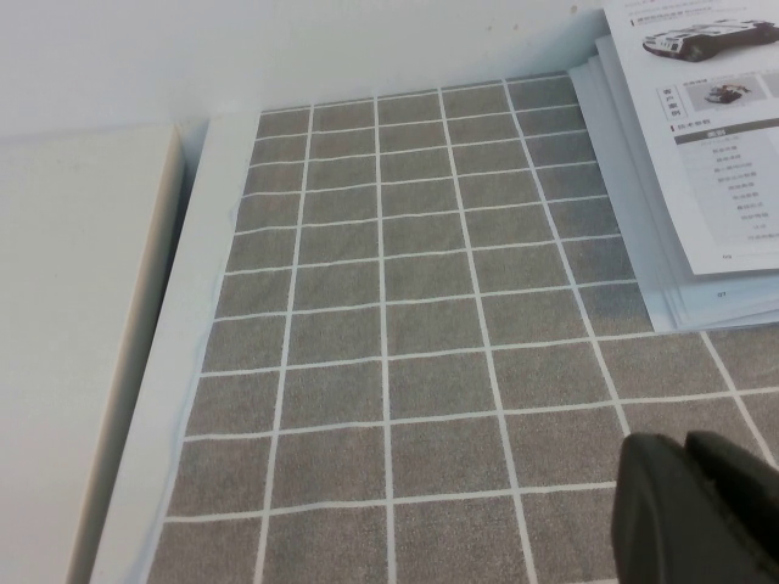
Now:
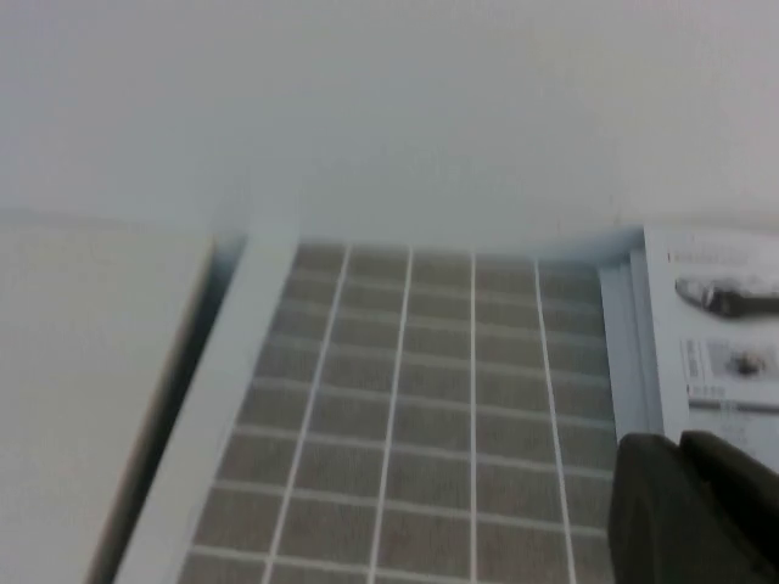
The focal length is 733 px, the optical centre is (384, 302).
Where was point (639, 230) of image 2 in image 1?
[600, 13]
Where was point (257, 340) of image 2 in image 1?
[233, 200]
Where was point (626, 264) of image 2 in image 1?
[594, 55]
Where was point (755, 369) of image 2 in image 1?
[737, 96]
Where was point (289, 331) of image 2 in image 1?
[263, 186]
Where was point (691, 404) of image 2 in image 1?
[678, 140]
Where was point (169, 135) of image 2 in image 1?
[101, 25]
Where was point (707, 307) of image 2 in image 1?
[679, 55]
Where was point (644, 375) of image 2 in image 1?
[629, 139]
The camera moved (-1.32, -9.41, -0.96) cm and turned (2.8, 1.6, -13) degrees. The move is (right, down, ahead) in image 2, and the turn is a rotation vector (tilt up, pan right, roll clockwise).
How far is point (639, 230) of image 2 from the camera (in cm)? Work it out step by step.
In image 1: (600, 13)
Lens distortion: small
Without the rotation = (600, 13) rotated by (-2.8, -1.6, 13) degrees = (629, 108)
Disparity in y = 108 - 230 = -122 px
Pixels from centre = 108 - 302 = -194 px
Depth = (focal length * move down - pixels from centre * move ahead) / disparity = (733 * (-9.41) - (-194) * (-0.96)) / (-122) = (-6897.53 - 186.24) / (-122) = -7083.77 / (-122) = 58.1 cm
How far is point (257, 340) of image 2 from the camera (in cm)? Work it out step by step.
In image 1: (233, 200)
Lens distortion: small
Without the rotation = (233, 200) rotated by (-2.8, -1.6, 13) degrees = (236, 202)
Disparity in y = 202 - 340 = -138 px
Pixels from centre = 202 - 302 = -100 px
Depth = (focal length * move down - pixels from centre * move ahead) / disparity = (733 * (-9.41) - (-100) * (-0.96)) / (-138) = (-6897.53 - 96) / (-138) = -6993.53 / (-138) = 50.7 cm
